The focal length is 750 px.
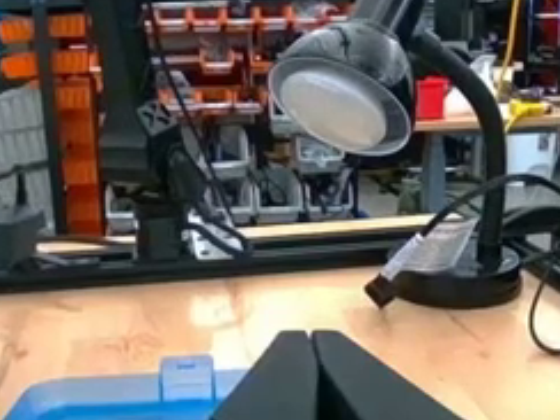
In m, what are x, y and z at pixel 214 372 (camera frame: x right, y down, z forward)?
(-0.044, 0.107, 0.486)

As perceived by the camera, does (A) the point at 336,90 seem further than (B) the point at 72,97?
No

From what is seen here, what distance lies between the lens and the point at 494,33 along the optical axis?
3498 mm

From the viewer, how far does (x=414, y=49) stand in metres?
0.64

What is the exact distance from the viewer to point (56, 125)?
2.27 metres

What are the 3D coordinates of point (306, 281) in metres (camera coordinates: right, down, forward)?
(0.024, 0.068, 0.717)

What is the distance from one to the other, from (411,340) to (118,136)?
1.074 ft

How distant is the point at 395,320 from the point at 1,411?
31.6cm

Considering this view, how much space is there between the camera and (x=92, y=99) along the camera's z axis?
88.53 inches

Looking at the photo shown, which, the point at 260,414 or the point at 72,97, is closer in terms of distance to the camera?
the point at 260,414

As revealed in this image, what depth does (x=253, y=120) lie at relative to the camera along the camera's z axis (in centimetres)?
213.9

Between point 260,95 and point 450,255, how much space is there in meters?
1.50

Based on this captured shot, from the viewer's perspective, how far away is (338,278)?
721 mm

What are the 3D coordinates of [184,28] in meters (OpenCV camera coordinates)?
(-0.258, -0.485, 2.001)

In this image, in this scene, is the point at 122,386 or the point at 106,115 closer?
the point at 122,386

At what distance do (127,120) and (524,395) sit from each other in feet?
1.36

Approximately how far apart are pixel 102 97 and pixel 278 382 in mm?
642

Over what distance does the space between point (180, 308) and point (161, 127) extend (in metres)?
0.17

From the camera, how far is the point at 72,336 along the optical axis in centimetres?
60.6

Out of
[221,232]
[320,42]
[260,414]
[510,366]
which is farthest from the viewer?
[221,232]

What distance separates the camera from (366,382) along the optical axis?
8.5 centimetres

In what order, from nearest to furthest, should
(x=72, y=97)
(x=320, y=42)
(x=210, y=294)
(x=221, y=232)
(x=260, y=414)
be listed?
(x=260, y=414) < (x=320, y=42) < (x=210, y=294) < (x=221, y=232) < (x=72, y=97)

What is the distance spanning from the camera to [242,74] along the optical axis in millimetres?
2087
